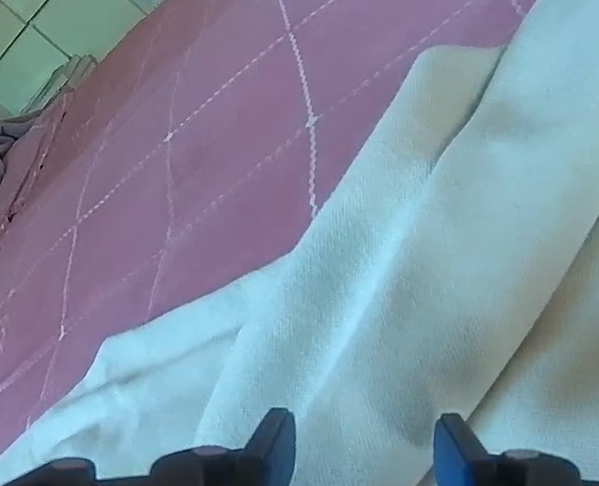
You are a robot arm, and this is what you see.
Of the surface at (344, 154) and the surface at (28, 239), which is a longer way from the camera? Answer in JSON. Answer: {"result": "surface at (28, 239)"}
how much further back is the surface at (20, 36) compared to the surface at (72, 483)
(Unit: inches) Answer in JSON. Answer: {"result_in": 71.0}
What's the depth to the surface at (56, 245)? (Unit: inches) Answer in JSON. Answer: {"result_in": 27.3}
